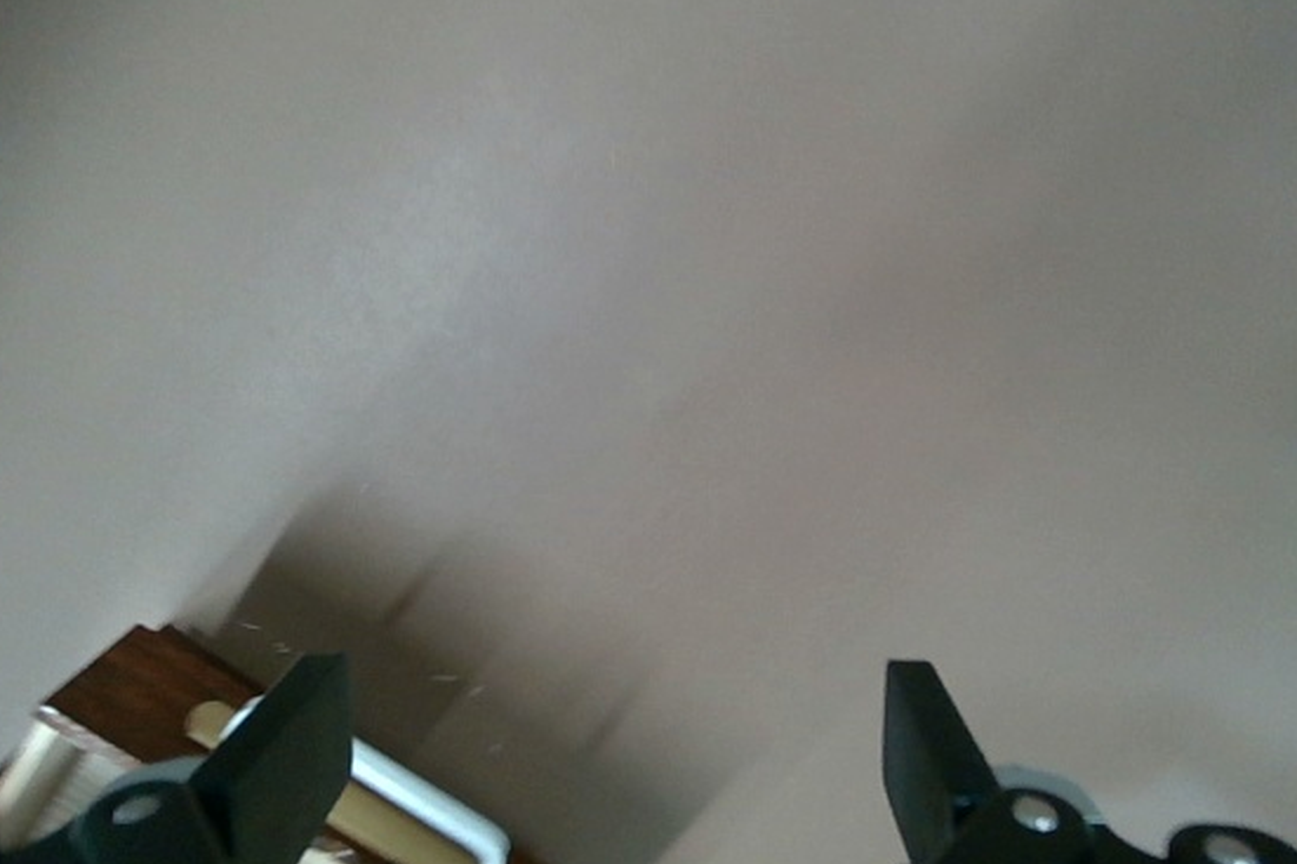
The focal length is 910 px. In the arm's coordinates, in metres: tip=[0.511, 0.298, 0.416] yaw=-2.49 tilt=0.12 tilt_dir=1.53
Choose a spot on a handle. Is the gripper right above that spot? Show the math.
Handle: at (434, 806)
Spot straight below the gripper: (713, 308)
Error right in the picture ≈ -0.147 m
Error up in the picture ≈ -0.247 m
Picture right, in the arm's axes = (cos(yaw), sin(yaw)) = (cos(-2.49), sin(-2.49)) = (-0.795, -0.606)
Picture up, in the arm's axes = (-sin(yaw), cos(yaw)) = (0.606, -0.795)
Move = error right × picture right + error up × picture up = -0.147 × (-0.795, -0.606) + (-0.247) × (0.606, -0.795) = (-0.033, 0.285) m
New position = tip + move = (0.511, 0.298) + (-0.033, 0.285) = (0.478, 0.583) m
Distance to move = √((-0.033)² + 0.285²) = 0.287 m
Lined up (within 0.02 m)? 0.287 ≥ 0.02, so no
